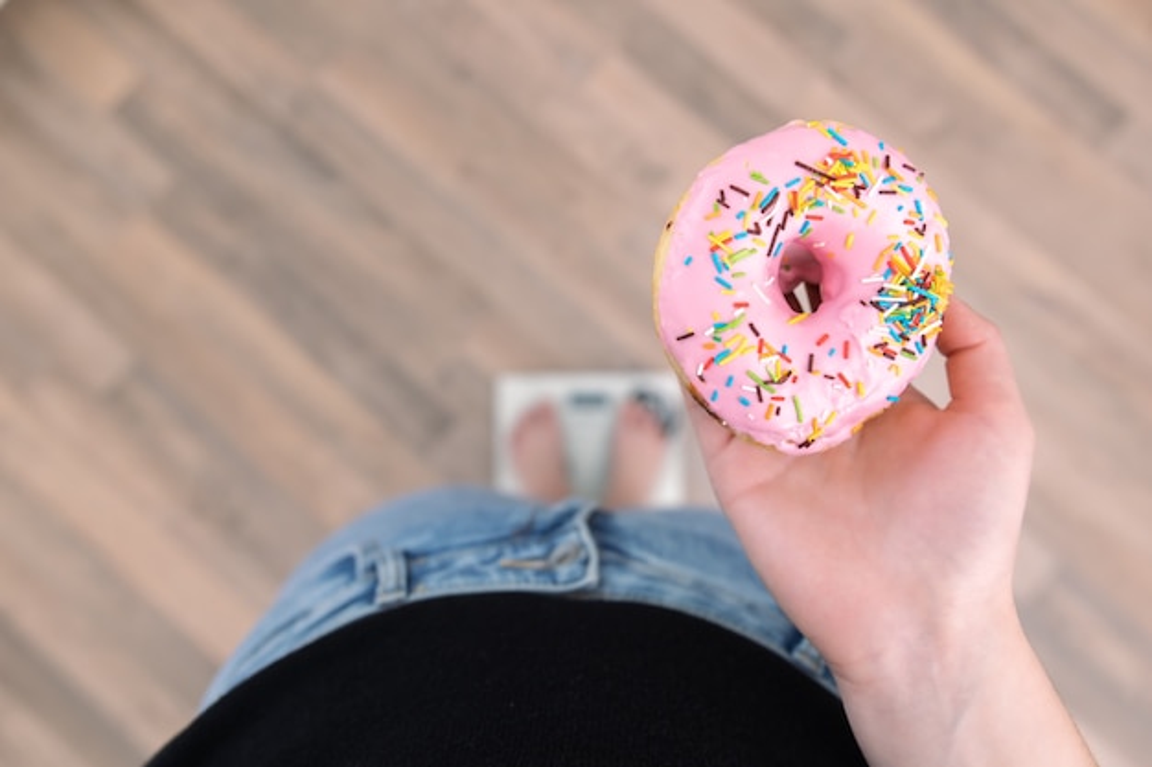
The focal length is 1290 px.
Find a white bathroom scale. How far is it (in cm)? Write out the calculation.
Position in the image: (591, 425)
Opposite edges: (494, 412), (683, 436)
Span in pixels = √((683 − 494)² + (436 − 412)²) = 191 px
Physical span ≈ 30.0 cm
Distance = focal length × physical span ÷ span in pixels = 1290 × 30.0 ÷ 191 = 202.6 cm
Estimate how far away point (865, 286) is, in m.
1.221
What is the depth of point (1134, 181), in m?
2.022
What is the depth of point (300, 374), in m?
2.021
